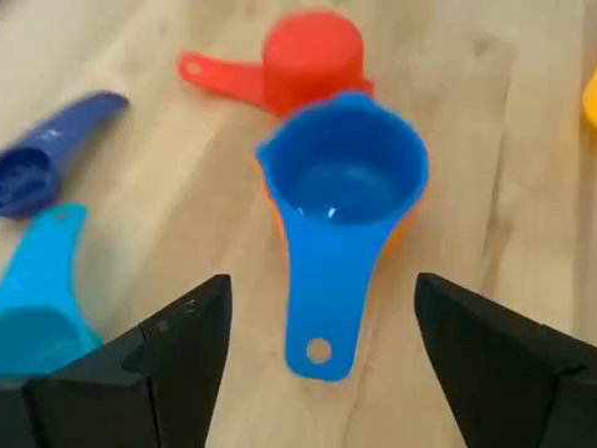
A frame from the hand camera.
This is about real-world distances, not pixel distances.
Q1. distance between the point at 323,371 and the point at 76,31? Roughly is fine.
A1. 15 in

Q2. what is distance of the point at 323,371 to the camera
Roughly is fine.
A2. 7 in

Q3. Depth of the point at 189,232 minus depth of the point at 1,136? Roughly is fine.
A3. -2 in

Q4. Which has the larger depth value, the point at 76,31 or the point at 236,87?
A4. the point at 76,31

